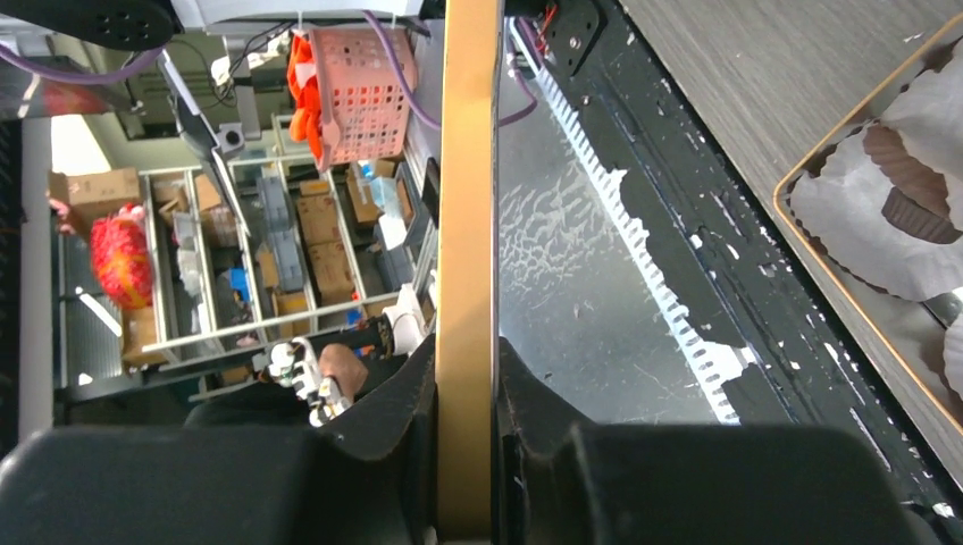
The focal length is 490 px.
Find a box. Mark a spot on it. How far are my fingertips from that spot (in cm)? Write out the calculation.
Where the fingertips would meet: pixel (465, 338), depth: about 14.9 cm
Box: pixel (316, 207), depth: about 415.3 cm
Ahead = object depth - fingertip depth = 415.3 - 14.9 = 400.4 cm
Right of the fingertips: about -134.4 cm
Down from the fingertips: about -62.3 cm
Straight-line distance = sqrt(ahead^2 + right^2 + down^2) = sqrt(400.4^2 + (-134.4)^2 + (-62.3)^2) = 426.9 cm
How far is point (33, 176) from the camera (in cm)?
376.8
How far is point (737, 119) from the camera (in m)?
0.34
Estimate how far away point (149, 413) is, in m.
3.76
